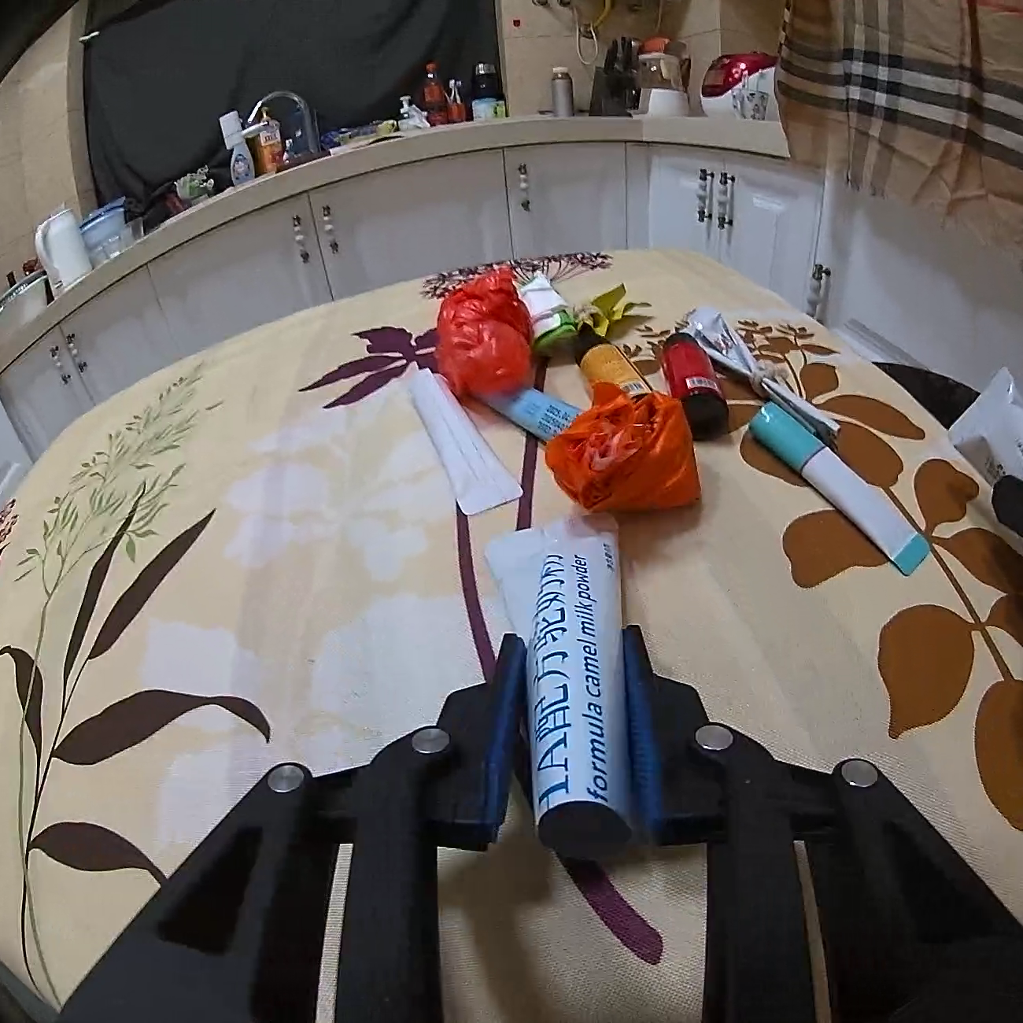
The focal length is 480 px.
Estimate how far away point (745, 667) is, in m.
0.13
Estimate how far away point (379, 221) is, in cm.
85.8
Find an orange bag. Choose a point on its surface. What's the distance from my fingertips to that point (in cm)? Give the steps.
Where the fingertips would meet: pixel (569, 654), depth ≈ 13.1 cm
Orange bag: pixel (626, 456), depth ≈ 14.2 cm
Ahead = object depth − fingertip depth = 14.2 − 13.1 = 1.1 cm
Right of the fingertips ≈ 1.7 cm
Down from the fingertips ≈ -5.6 cm
Total distance = √(ahead² + right² + down²) = √(1.1² + 1.7² + (-5.6)²) = 6.0 cm
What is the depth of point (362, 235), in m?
0.87
